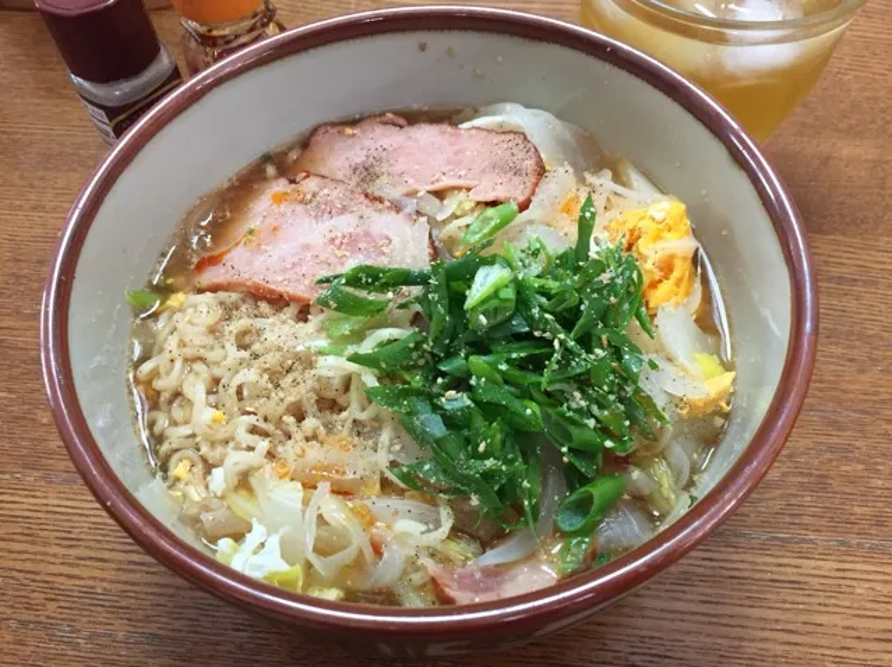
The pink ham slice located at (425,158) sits 15 in from the camera.
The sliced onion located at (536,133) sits 15 in from the camera.
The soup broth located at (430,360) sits 13 in from the camera.
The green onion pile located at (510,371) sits 12 in from the camera.
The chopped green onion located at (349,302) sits 13 in from the camera.
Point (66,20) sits 14 in from the camera.
